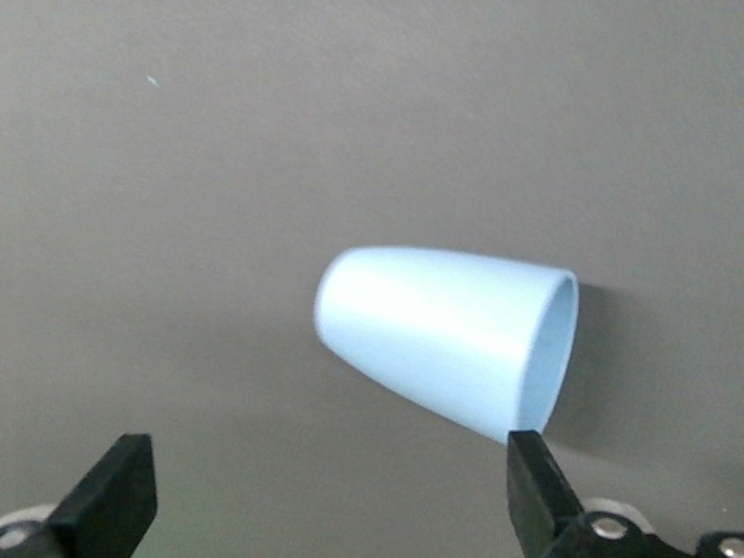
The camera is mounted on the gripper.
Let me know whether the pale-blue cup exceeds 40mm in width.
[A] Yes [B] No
[A] Yes
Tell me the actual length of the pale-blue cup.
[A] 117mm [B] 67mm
[A] 117mm
